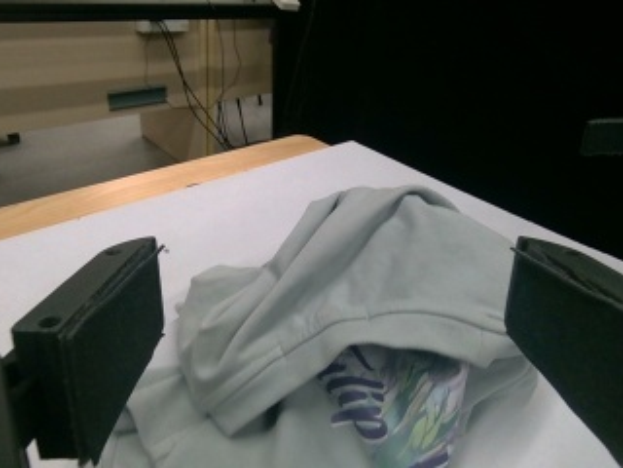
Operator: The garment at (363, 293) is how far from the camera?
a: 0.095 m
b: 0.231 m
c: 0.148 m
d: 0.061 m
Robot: b
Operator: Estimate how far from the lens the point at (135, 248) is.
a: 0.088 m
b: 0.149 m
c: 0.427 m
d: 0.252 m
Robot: a
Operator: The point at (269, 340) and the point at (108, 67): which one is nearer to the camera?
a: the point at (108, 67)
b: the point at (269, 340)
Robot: b
